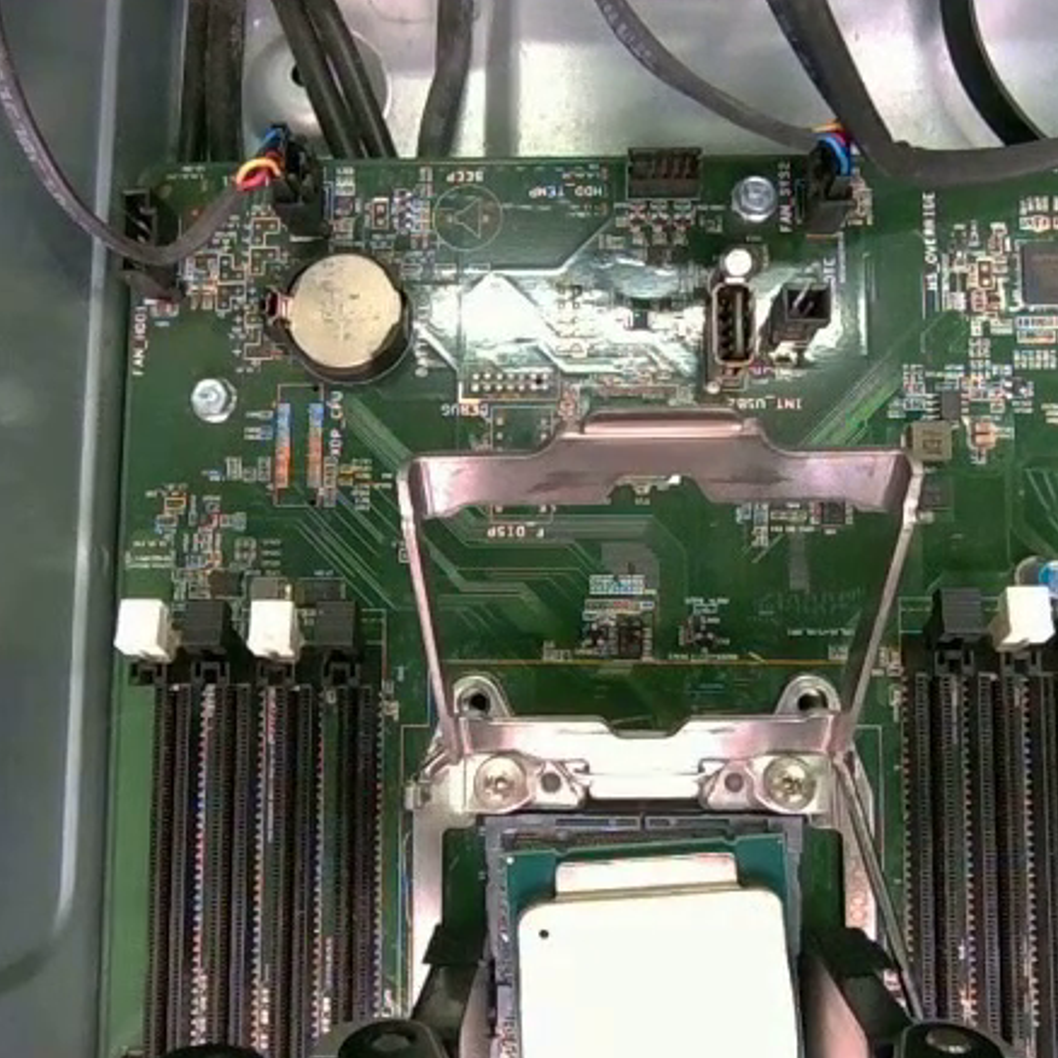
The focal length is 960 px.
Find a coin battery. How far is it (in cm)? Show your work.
Pixel: (349, 307)
Edge pixels: (297, 271), (393, 366)
Size in the image = √((393 − 297)² + (366 − 271)²) = 135 px
Physical size ≈ 2.3 cm
Depth = focal length × physical size ÷ size in the image = 960 × 2.3 ÷ 135 = 16.4 cm
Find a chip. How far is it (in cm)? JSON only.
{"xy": [660, 1006], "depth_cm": 14.5}
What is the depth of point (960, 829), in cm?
15.4
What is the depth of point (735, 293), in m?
0.15
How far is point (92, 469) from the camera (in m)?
0.16
